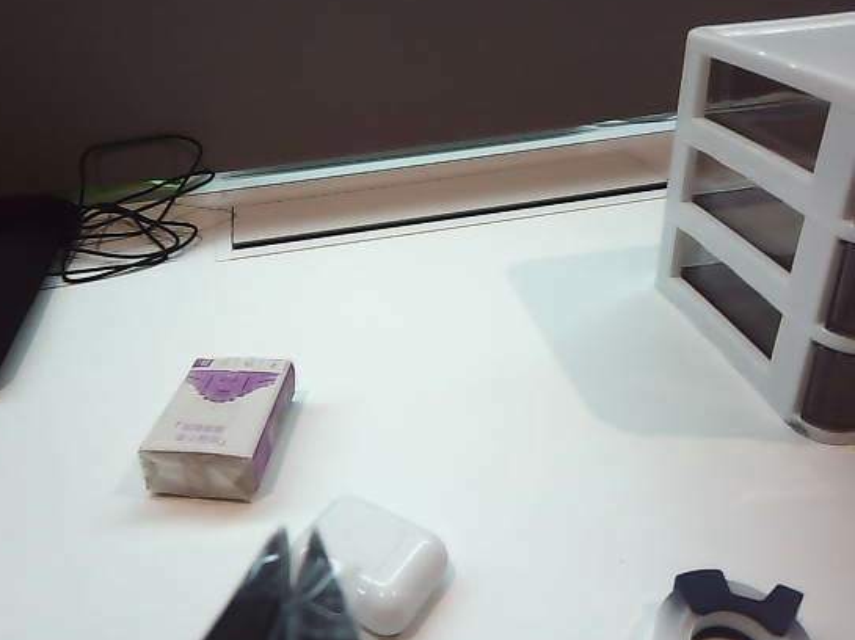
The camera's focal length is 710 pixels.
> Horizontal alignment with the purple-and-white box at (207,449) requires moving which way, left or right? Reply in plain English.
For alignment with the purple-and-white box at (207,449), the direction of travel is left.
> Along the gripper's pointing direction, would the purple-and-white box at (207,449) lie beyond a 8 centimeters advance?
Yes
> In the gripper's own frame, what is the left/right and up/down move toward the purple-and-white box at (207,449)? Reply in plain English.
The alignment correction needed for the purple-and-white box at (207,449) in the gripper frame is 6.4 centimeters left and 14.3 centimeters down.
